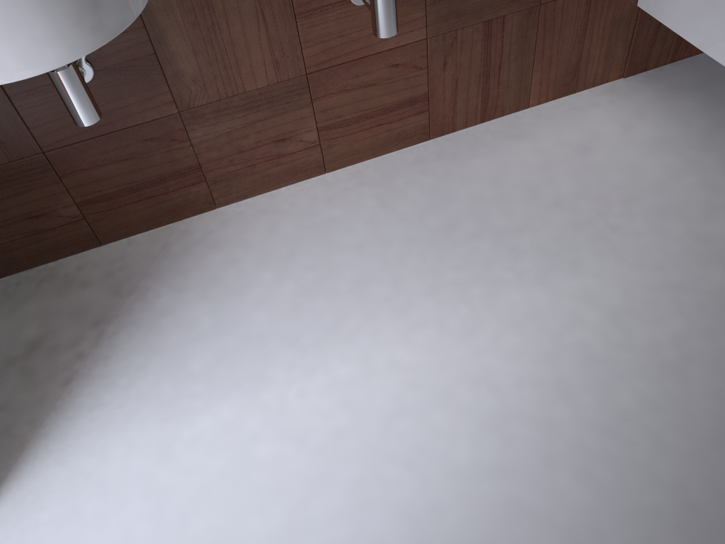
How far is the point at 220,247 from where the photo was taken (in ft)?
5.32

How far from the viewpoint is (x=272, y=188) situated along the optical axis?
5.67ft

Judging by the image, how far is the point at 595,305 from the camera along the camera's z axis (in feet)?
4.54

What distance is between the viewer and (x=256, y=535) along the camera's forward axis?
3.76 feet

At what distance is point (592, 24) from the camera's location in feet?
5.60

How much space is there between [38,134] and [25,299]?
0.44 meters

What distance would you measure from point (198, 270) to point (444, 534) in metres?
0.86

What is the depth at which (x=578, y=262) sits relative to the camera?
147 cm

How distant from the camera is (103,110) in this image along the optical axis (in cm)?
140

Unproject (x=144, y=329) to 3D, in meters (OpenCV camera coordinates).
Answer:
(-0.51, 0.14, 1.48)

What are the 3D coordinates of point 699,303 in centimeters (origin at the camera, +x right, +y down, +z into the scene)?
(73, 7, 136)

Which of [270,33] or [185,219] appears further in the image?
[185,219]

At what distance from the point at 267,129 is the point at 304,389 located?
0.67 meters

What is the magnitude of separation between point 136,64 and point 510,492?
3.80ft

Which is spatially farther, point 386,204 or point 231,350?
point 386,204

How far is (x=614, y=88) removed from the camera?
1.87 m

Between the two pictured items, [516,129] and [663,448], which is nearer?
[663,448]

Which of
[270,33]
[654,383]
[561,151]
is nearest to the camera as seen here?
[654,383]

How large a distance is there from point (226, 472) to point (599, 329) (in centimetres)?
83

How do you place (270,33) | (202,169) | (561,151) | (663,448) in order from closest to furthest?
(663,448) → (270,33) → (202,169) → (561,151)

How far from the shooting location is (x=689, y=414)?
1.20 meters

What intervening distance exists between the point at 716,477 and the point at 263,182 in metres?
1.24

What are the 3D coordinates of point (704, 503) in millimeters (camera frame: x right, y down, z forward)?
(599, 406, 1098)
